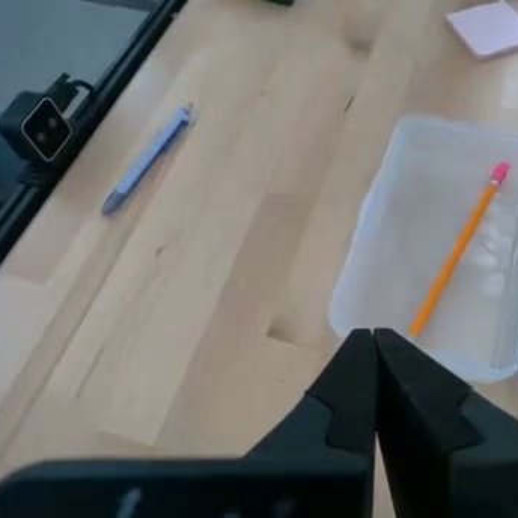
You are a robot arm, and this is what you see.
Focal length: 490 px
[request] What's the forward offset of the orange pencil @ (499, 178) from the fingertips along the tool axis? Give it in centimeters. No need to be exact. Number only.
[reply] 34
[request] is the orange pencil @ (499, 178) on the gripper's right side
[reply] yes
